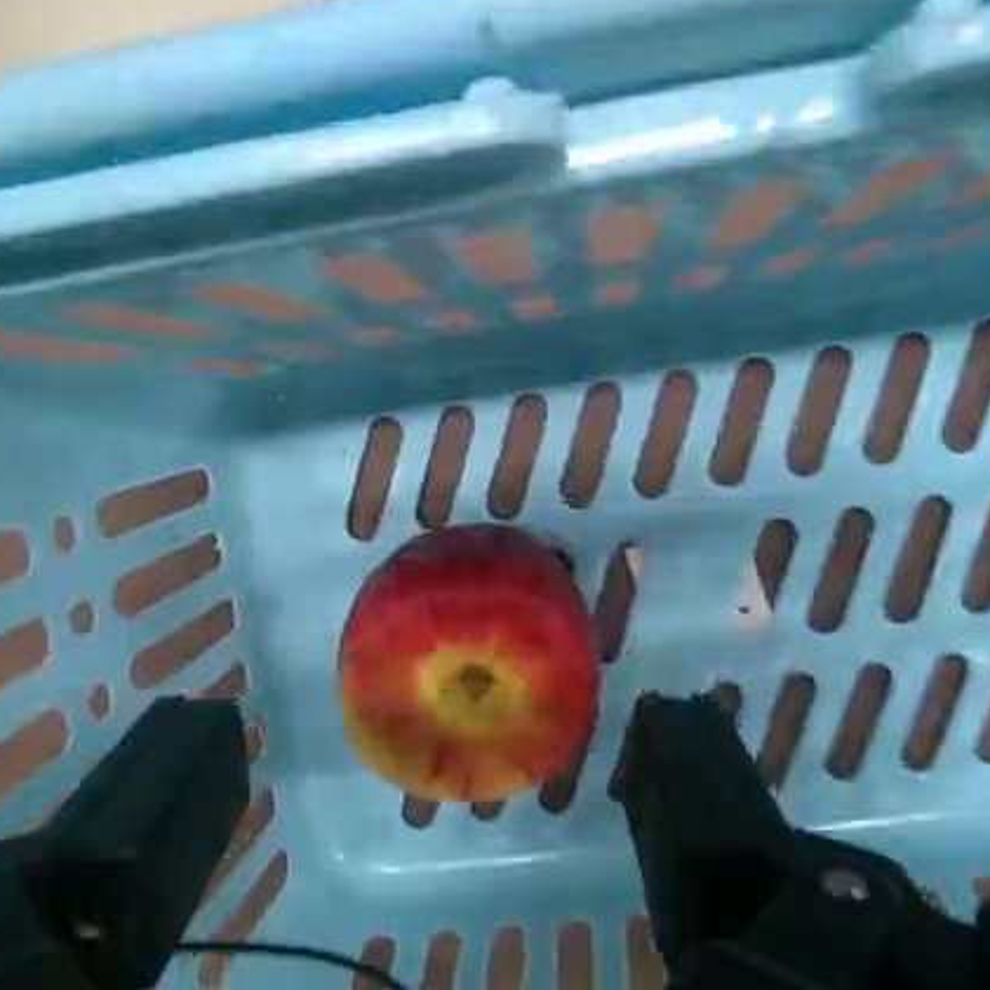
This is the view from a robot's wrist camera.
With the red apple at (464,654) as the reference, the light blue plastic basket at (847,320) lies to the right in the picture.
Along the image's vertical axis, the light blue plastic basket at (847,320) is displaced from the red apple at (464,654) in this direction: up.
